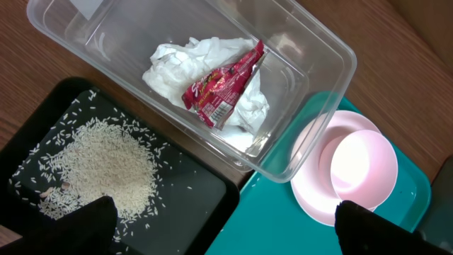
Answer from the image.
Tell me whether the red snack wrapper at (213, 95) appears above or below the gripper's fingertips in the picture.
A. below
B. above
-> B
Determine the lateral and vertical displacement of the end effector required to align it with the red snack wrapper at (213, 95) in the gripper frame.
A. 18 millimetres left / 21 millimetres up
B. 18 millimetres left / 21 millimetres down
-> B
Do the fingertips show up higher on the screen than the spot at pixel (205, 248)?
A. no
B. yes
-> B
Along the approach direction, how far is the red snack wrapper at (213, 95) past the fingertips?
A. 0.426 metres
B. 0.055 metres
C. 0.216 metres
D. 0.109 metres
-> C
